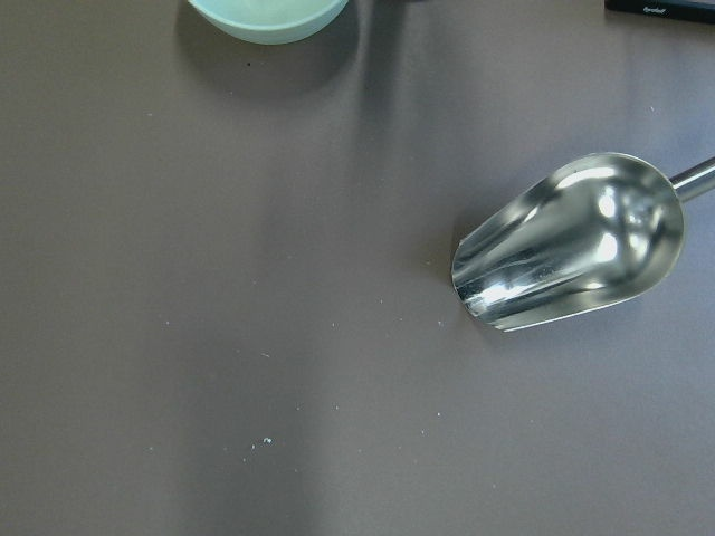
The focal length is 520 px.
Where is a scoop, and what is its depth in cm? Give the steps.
Position in the image: (594, 235)
Opposite edges: (453, 279), (682, 202)
Size in the image = √((682 - 453)² + (279 - 202)²) = 242 px
True size ≈ 15.2 cm
Depth = focal length × true size / size in the image = 520 × 15.2 / 242 = 32.7 cm
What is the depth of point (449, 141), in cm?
37.7
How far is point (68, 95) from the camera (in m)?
0.375
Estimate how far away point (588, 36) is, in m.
0.387
